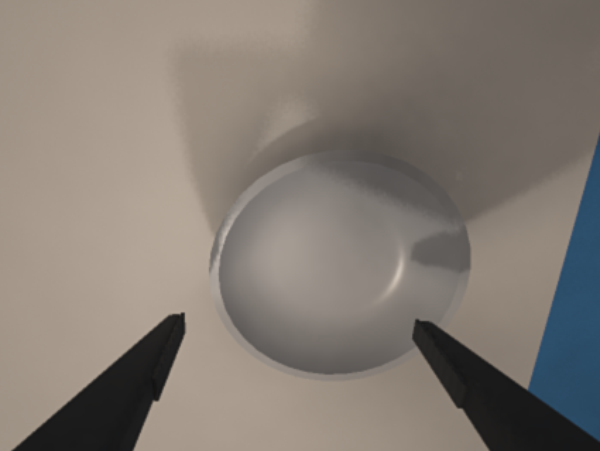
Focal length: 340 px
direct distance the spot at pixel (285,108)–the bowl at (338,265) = 55 millimetres
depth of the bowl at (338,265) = 121 millimetres
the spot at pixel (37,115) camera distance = 101 millimetres
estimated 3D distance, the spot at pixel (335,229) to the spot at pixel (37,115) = 102 millimetres
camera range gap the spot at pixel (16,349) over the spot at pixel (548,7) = 28 millimetres
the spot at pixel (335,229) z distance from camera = 116 millimetres
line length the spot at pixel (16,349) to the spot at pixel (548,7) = 218 millimetres
